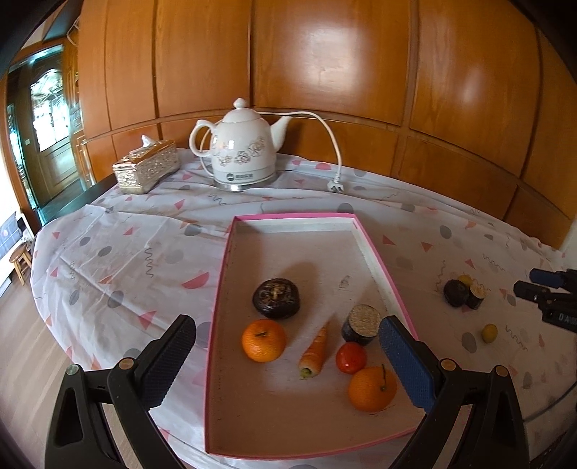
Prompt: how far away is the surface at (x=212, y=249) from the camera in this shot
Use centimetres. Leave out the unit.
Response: 31.0

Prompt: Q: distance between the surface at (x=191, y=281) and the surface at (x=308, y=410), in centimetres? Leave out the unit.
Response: 20.3

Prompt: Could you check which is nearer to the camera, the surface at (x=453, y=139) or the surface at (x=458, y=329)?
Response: surface at (x=458, y=329)

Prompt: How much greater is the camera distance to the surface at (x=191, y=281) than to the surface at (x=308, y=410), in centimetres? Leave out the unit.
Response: 11.1

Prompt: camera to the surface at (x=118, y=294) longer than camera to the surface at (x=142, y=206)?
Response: no

